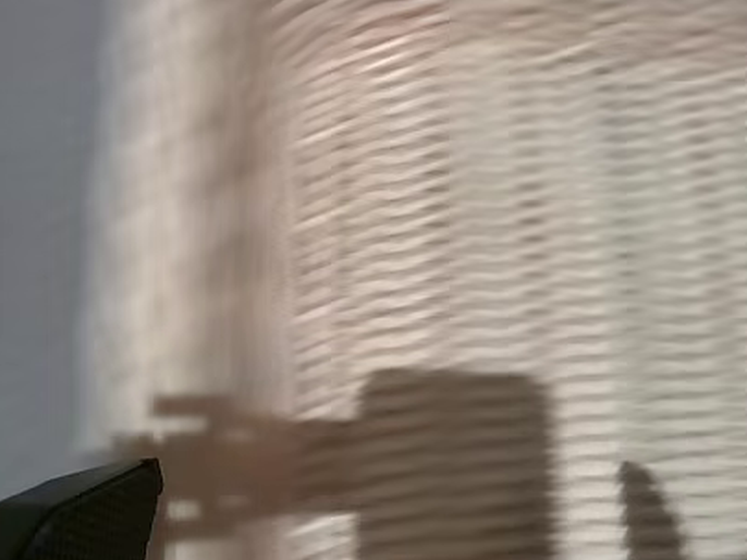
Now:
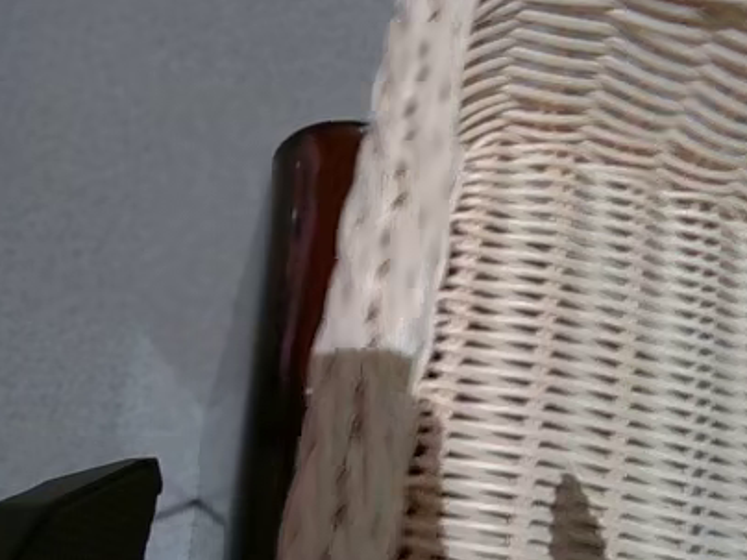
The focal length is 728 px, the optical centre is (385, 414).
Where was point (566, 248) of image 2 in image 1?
[450, 136]
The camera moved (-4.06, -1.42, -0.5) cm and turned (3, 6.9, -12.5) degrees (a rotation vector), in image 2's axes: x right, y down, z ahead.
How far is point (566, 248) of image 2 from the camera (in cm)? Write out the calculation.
Match in image 1: (450, 136)
Lens distortion: small
With the camera's turn undone = (450, 136) rotated by (-3, -6.9, 12.5) degrees = (415, 191)
Disparity in x = 415 - 566 = -151 px
Pixels from centre = 415 - 385 = 30 px
Depth = (focal length · move right - pixels from centre · move ahead) / disparity = (728 · (-4.06) - 30 · (-0.5)) / (-151) = (-2955.68 - (-15)) / (-151) = -2940.68 / (-151) = 19.5 cm
